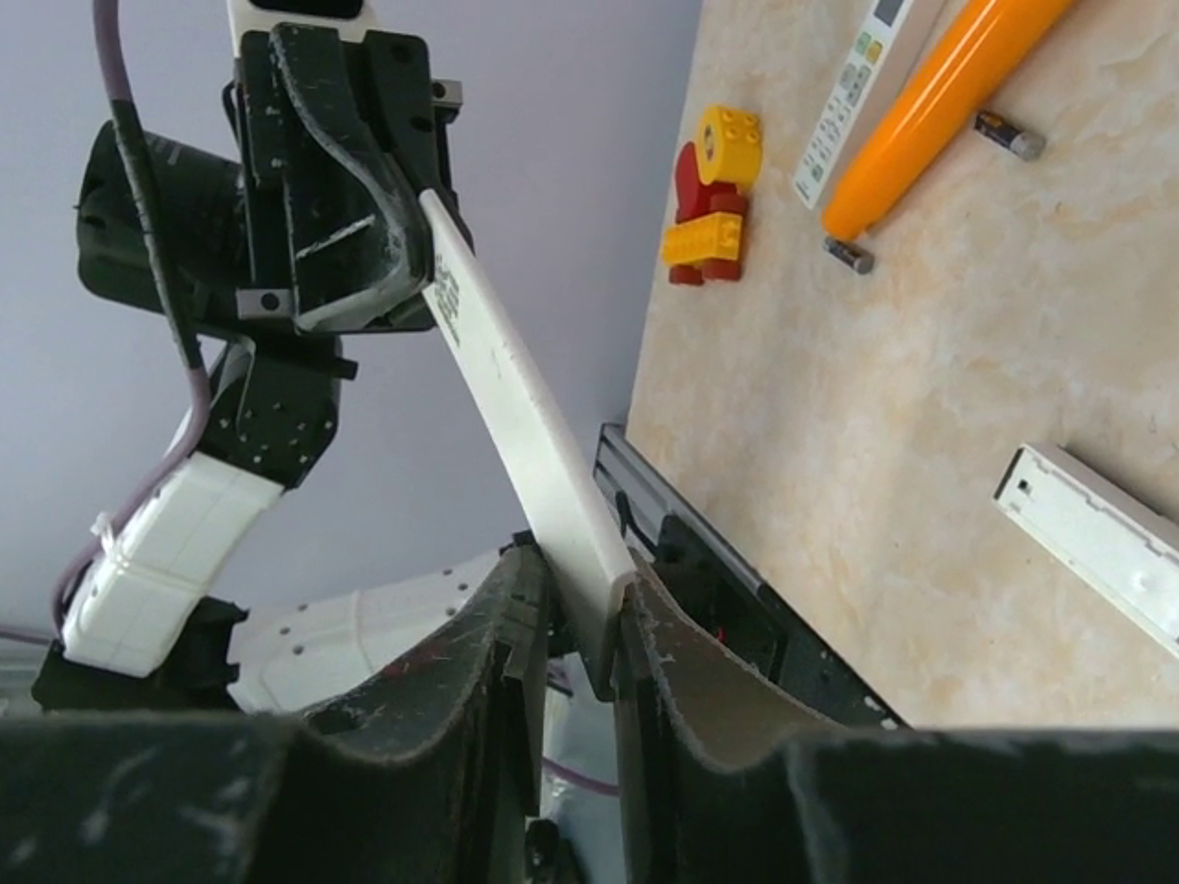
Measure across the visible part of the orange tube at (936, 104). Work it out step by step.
Physical size ≈ 3.3 cm
Edge pixels: (910, 82), (963, 127)
Size in pixels = √((963 − 910)² + (127 − 82)²) = 70 px
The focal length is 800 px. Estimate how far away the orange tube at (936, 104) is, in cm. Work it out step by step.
Distance from the camera = focal length × physical size ÷ size in pixels = 800 × 3.3 ÷ 70 = 37.7 cm
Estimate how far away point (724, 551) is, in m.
0.59
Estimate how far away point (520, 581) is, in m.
0.12
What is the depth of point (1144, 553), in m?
0.26
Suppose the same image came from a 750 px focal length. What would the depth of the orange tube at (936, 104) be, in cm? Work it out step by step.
Distance from the camera = focal length × physical size ÷ size in pixels = 750 × 3.3 ÷ 70 = 35.4 cm
